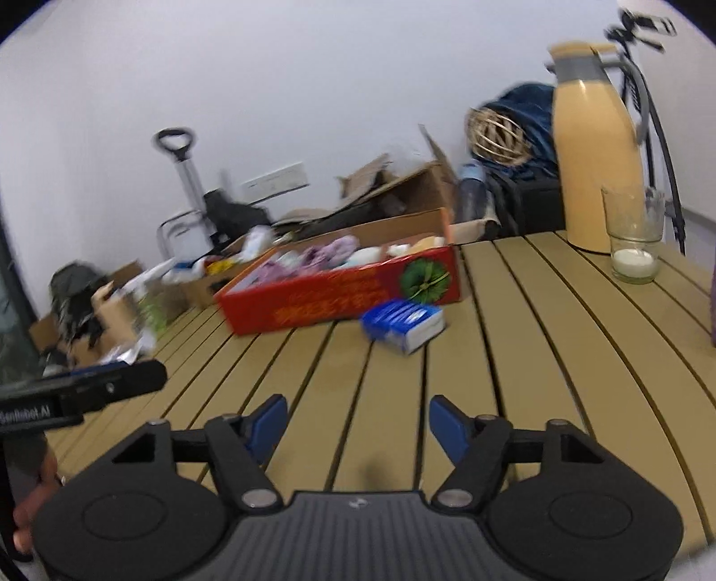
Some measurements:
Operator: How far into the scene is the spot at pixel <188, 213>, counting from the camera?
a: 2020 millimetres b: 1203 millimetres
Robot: b
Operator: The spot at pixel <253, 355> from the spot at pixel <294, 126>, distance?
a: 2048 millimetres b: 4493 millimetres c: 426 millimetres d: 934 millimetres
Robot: d
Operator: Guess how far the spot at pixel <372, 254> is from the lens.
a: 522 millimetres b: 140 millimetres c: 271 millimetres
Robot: a
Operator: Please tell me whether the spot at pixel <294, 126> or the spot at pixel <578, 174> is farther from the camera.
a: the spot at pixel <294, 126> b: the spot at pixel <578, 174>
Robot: a
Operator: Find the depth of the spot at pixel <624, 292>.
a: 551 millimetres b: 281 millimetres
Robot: b
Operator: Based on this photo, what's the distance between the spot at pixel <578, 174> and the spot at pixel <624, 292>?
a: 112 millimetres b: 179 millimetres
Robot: b
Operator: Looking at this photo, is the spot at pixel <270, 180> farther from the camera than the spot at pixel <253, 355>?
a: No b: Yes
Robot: b
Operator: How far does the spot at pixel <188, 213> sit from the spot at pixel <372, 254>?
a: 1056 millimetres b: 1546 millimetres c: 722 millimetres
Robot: a
